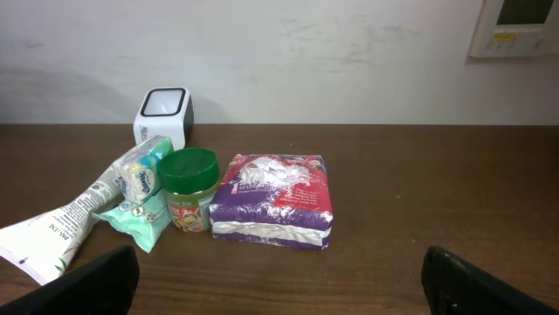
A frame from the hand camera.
Between the point at (x=466, y=276) and the point at (x=295, y=143), the greater distance from the camera belongs to the point at (x=295, y=143).
The picture puts the point at (x=199, y=75) at a depth of 592 mm.
As far as I can tell, the point at (x=99, y=122) is 659 mm from the camera.
The distance between the lens and the point at (x=140, y=80) is 604 mm.
The point at (x=427, y=95) appears at a camera distance of 587 mm.
The point at (x=514, y=112) lies at roughly 595 mm from the camera.
